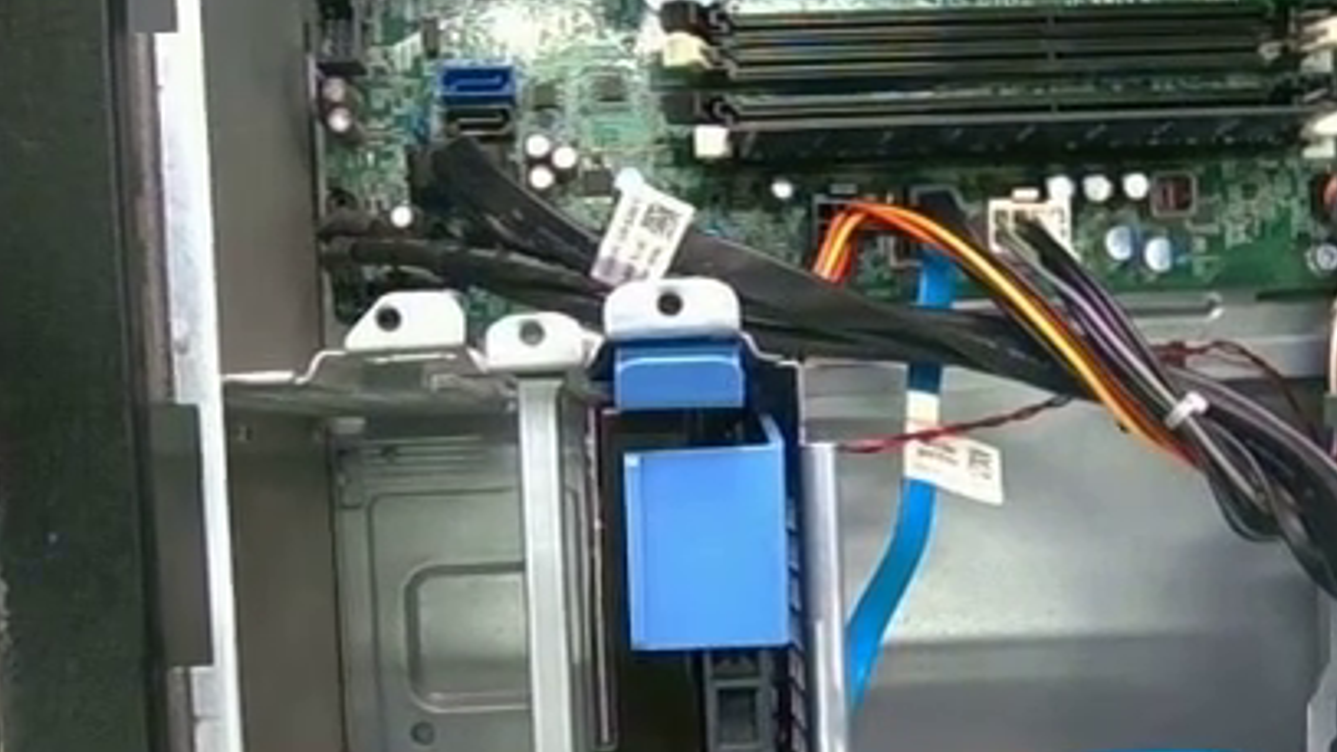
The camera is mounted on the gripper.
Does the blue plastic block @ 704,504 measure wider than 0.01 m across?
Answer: yes
